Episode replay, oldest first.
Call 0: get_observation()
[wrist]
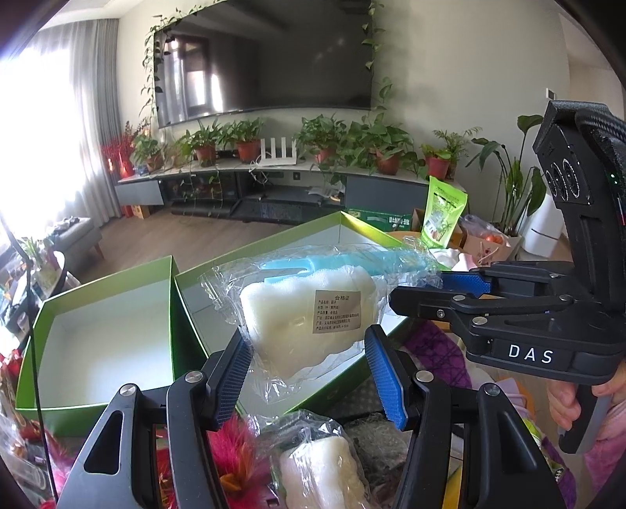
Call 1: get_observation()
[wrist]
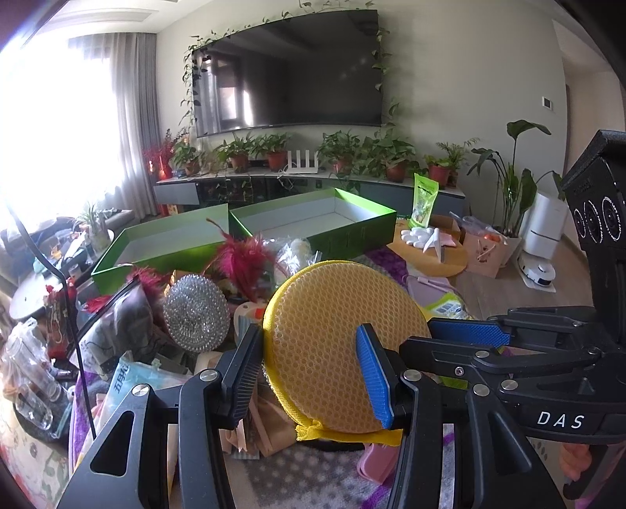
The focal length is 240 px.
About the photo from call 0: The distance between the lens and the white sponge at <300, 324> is 100 mm.
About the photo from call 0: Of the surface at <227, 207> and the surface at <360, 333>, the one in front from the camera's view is the surface at <360, 333>.
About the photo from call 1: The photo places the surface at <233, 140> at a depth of 1803 mm.
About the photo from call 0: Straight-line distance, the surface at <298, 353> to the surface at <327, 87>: 1486 mm.
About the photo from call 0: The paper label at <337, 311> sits 107 mm from the camera.
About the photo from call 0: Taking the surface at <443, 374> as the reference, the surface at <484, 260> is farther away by 854 mm.
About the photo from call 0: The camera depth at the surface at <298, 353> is 100 mm.
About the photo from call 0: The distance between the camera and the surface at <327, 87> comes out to 1116 mm.
